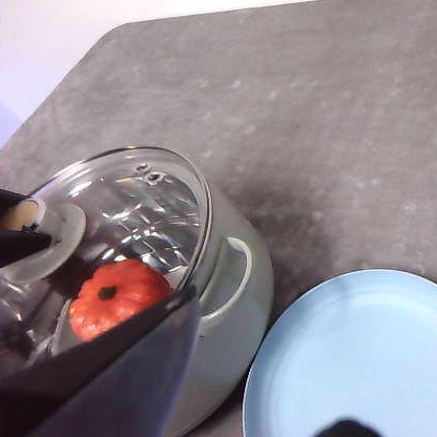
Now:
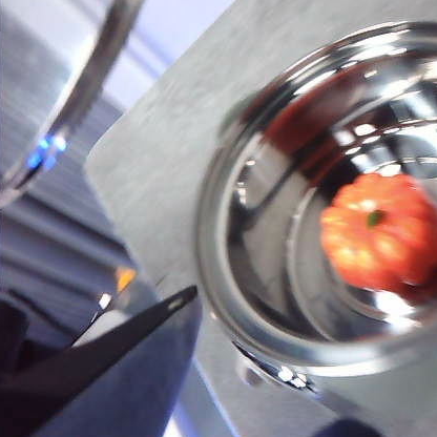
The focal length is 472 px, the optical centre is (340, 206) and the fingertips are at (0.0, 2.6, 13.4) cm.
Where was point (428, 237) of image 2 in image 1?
[151, 293]
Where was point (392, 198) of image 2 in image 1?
[120, 275]
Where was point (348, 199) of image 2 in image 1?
[87, 288]
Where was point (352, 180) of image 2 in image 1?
[91, 276]
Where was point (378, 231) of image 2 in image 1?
[113, 300]
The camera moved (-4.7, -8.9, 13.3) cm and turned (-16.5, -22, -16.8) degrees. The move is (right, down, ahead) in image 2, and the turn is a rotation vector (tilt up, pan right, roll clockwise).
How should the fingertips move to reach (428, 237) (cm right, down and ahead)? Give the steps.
In image 1: (151, 293)
Lens distortion: small
With the camera's turn undone = (151, 293) rotated by (16.5, 22, 16.8) degrees = (344, 126)
Parallax in y = 126 - 237 = -111 px
Pixels from centre = 126 - 206 = -80 px
Depth = (focal length · move down - pixels from centre · move ahead) / parallax = (472 · (-8.9) - (-80) · 13.3) / (-111) = (-4200.8 - (-1064)) / (-111) = -3136.8 / (-111) = 28.3 cm
Right of the camera = (x - centre x) · depth / focal length = (428 - 340) · 28.3 / 472 = 5.3 cm
Down from the camera = (y - centre y) · depth / focal length = (237 - 206) · 28.3 / 472 = 1.9 cm
Offset = (right, down, depth) - fingertips = (5.3, 1.9, 28.3) - (0.0, 2.6, 13.4) = (5.3, -0.7, 14.9) cm
Between the fingers? no
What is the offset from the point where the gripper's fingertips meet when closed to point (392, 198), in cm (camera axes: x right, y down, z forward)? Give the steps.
In image 1: (120, 275)
Lens distortion: small
With the camera's turn undone = (120, 275) rotated by (16.5, 22, 16.8) degrees = (322, 102)
Parallax in y = 102 - 198 = -96 px
Pixels from centre = 102 - 206 = -104 px
Depth = (focal length · move down - pixels from centre · move ahead) / parallax = (472 · (-8.9) - (-104) · 13.3) / (-96) = (-4200.8 - (-1383.2)) / (-96) = -2817.6 / (-96) = 29.3 cm
Right of the camera = (x - centre x) · depth / focal length = (392 - 340) · 29.3 / 472 = 3.2 cm
Down from the camera = (y - centre y) · depth / focal length = (198 - 206) · 29.3 / 472 = -0.5 cm
Offset = (right, down, depth) - fingertips = (3.2, -0.5, 29.3) - (0.0, 2.6, 13.4) = (3.2, -3.1, 15.9) cm
Between the fingers? no
